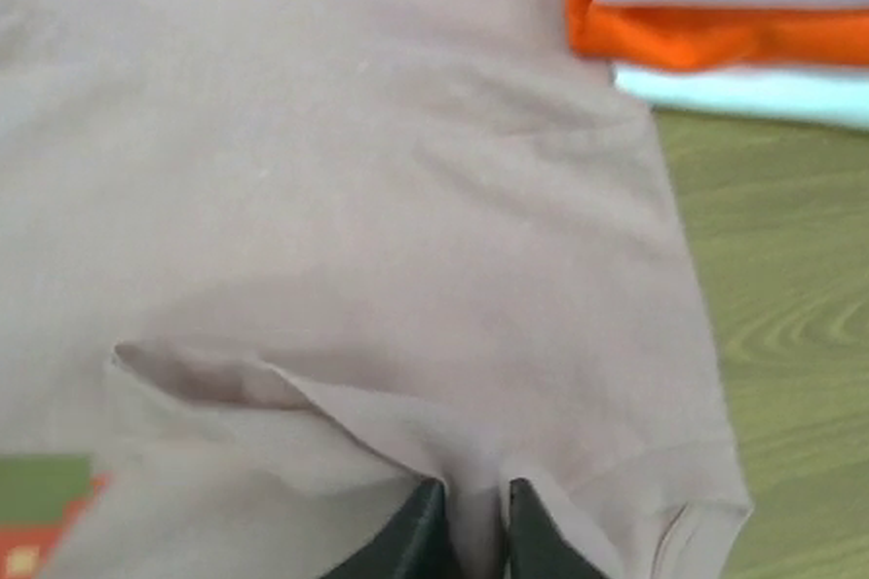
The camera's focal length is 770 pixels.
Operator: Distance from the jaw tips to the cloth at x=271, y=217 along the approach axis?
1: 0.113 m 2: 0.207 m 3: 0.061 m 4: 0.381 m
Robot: 1
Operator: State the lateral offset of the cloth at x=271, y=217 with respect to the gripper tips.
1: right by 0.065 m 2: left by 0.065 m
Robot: 2
